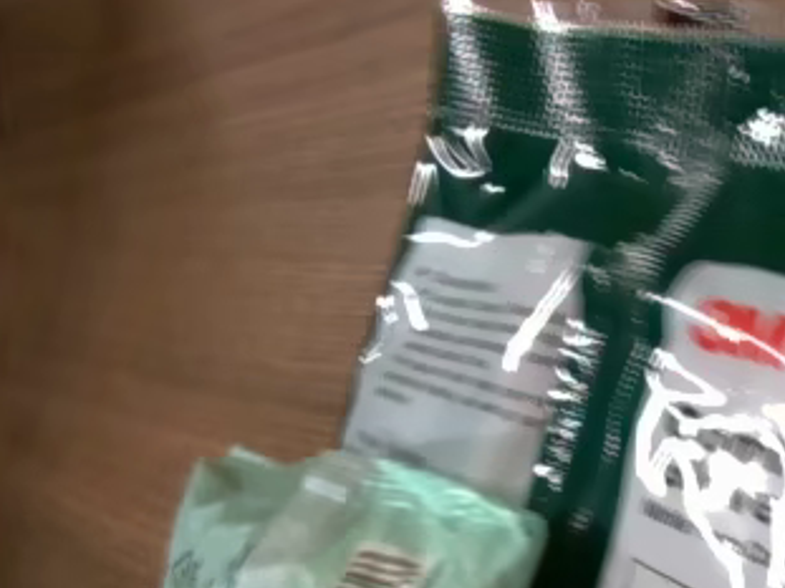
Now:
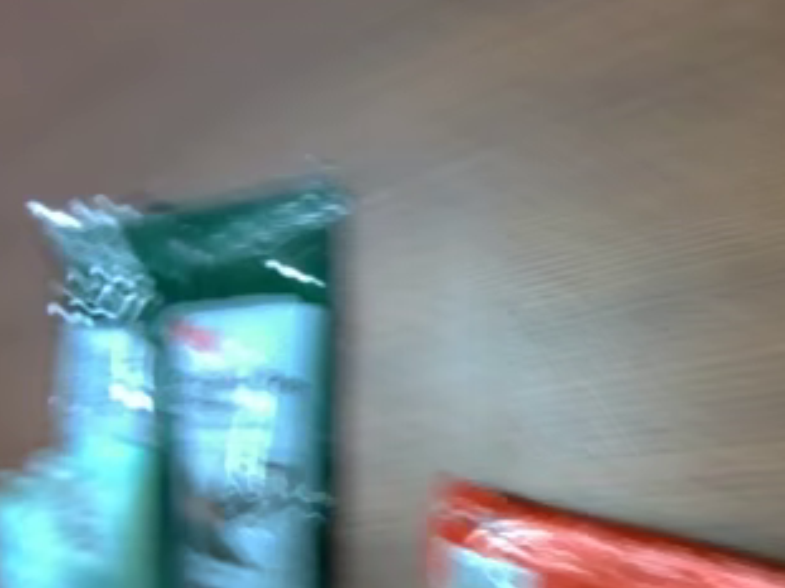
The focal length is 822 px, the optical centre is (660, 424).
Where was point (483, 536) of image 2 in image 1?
out of view
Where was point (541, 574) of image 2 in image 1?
out of view
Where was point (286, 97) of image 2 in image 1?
out of view
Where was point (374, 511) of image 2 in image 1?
out of view
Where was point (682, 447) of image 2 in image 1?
out of view
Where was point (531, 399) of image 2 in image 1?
out of view
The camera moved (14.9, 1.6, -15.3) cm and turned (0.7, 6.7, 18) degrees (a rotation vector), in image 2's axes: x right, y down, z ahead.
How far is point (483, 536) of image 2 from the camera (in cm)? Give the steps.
Match in image 1: out of view, so can't triangulate
Depth by eye ≈ 23.9 cm
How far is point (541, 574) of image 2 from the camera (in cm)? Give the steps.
Match in image 1: out of view, so can't triangulate
Depth by eye ≈ 22.8 cm
